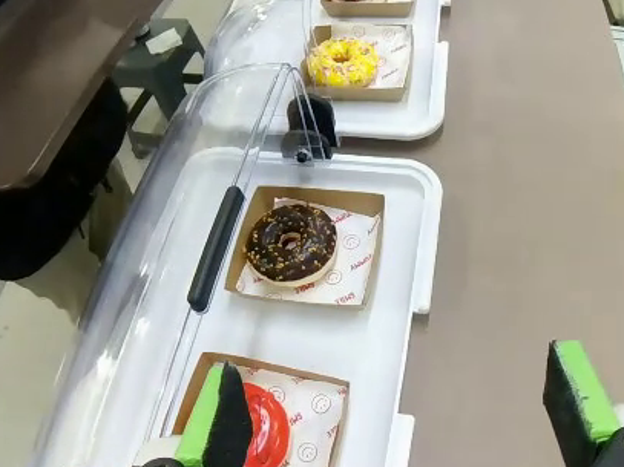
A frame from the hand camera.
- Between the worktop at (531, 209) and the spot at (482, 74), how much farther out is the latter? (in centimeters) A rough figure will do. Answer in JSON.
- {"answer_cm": 12}
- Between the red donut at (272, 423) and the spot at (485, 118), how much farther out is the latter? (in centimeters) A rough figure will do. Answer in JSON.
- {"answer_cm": 20}
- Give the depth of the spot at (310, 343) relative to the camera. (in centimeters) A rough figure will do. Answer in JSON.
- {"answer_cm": 52}
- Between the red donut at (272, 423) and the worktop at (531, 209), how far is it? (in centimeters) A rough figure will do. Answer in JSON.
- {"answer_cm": 35}
